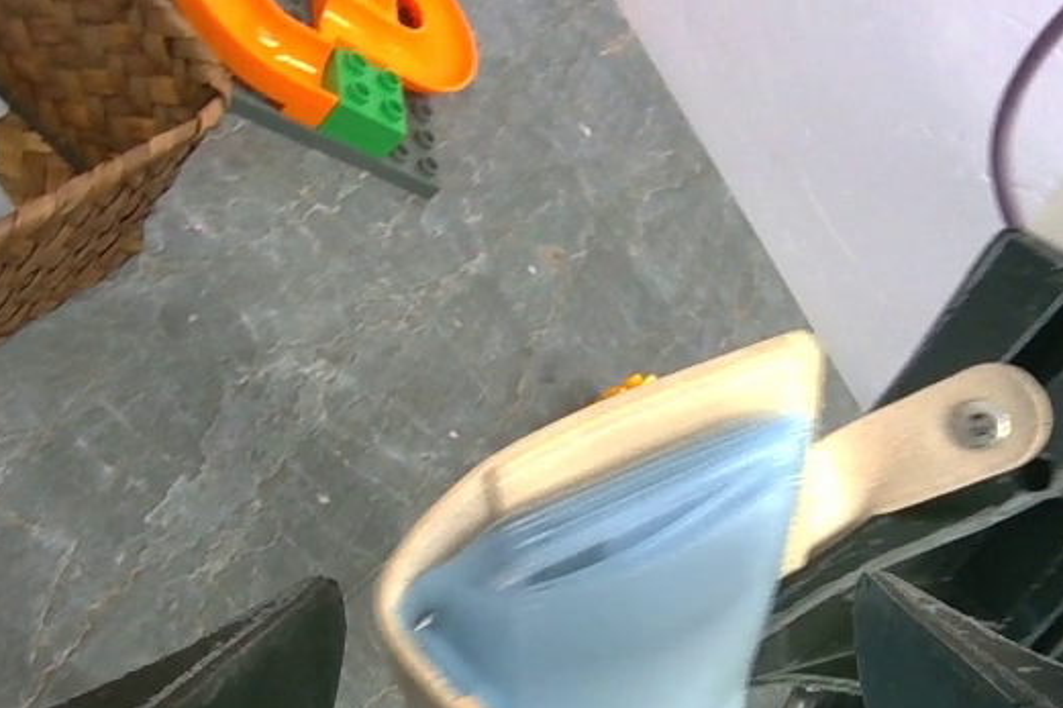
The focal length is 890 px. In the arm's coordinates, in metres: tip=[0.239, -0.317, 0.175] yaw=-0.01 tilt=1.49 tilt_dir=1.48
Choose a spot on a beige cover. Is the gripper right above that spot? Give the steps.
Beige cover: pixel (770, 376)
Going straight down, the gripper lands at: (596, 596)
Gap right in the image ≈ 0.001 m
Gap up in the image ≈ 0.024 m
Image right, in the arm's axes = (cos(yaw), sin(yaw)) = (cos(-0.01), sin(-0.01)) = (1.000, -0.010)
Image up, in the arm's axes = (-sin(yaw), cos(yaw)) = (0.010, 1.000)
Move = gap right · image right + gap up · image up = 0.001 · (1.000, -0.010) + 0.024 · (0.010, 1.000) = (0.001, 0.024) m
New position = tip + move = (0.239, -0.317) + (0.001, 0.024) = (0.240, -0.293) m
Distance to move = √(0.001² + 0.024²) = 0.024 m
Lined up (within 0.02 m)? 0.024 ≥ 0.02, so no
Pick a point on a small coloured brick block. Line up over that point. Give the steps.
Small coloured brick block: pixel (368, 117)
Going straight down, the gripper lands at: (596, 596)
Gap right in the image ≈ -0.010 m
Gap up in the image ≈ 0.255 m
Image right, in the arm's axes = (cos(yaw), sin(yaw)) = (cos(-0.01), sin(-0.01)) = (1.000, -0.010)
Image up, in the arm's axes = (-sin(yaw), cos(yaw)) = (0.010, 1.000)
Move = gap right · image right + gap up · image up = -0.010 · (1.000, -0.010) + 0.255 · (0.010, 1.000) = (-0.007, 0.255) m
New position = tip + move = (0.239, -0.317) + (-0.007, 0.255) = (0.232, -0.062) m
Distance to move = √((-0.007)² + 0.255²) = 0.255 m
Already lined up (within 0.02 m)? 0.255 ≥ 0.02, so no
